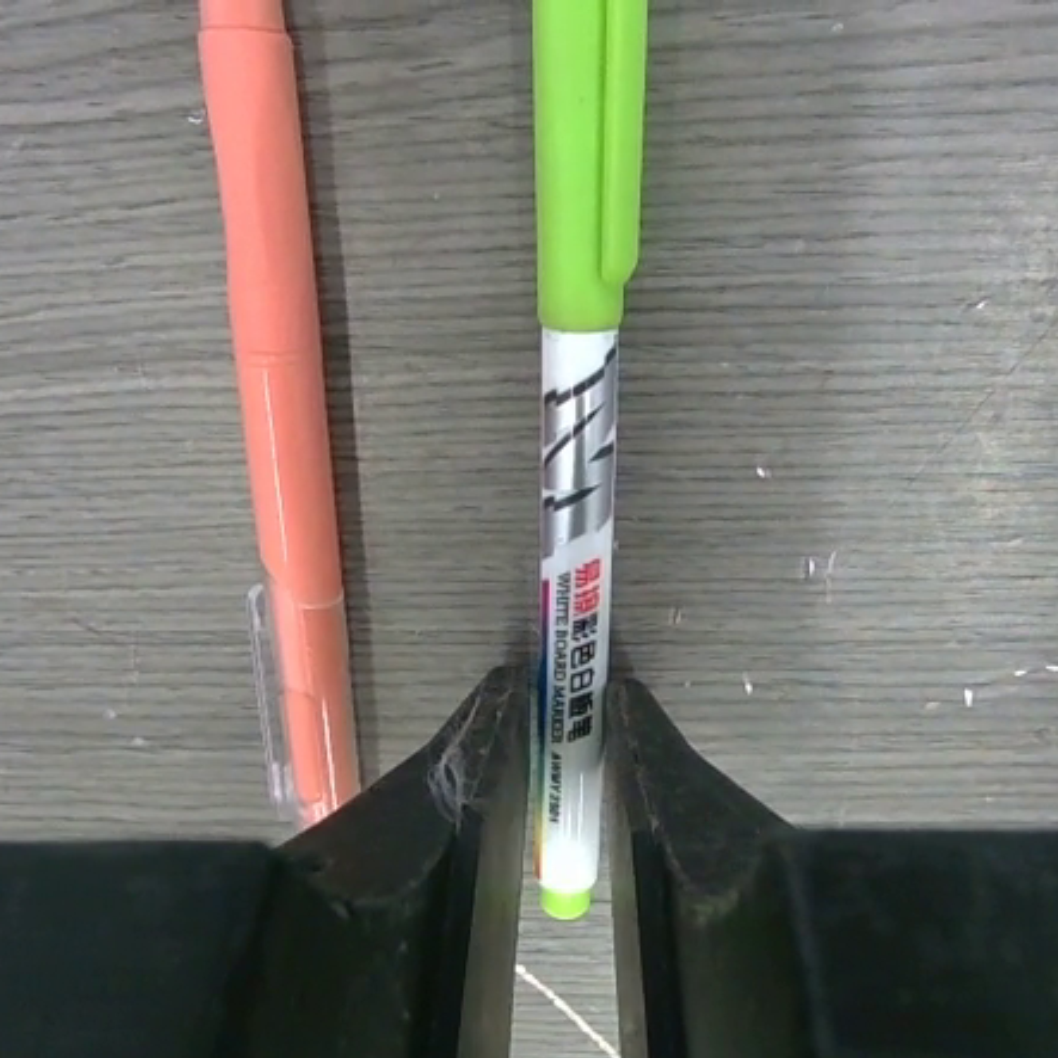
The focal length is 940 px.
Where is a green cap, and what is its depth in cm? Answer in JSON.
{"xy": [588, 41], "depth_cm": 10.4}
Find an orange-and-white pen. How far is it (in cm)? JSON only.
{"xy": [244, 41], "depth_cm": 10.7}
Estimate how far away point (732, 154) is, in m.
0.116
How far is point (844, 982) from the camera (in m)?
0.032
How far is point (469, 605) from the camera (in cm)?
14.6
